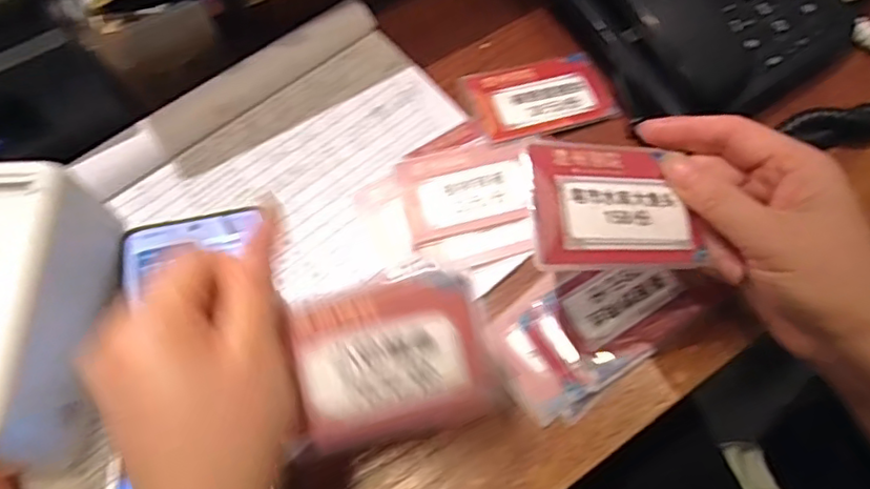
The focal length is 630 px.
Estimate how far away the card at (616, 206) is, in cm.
28.0
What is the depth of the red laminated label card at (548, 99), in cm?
40.7
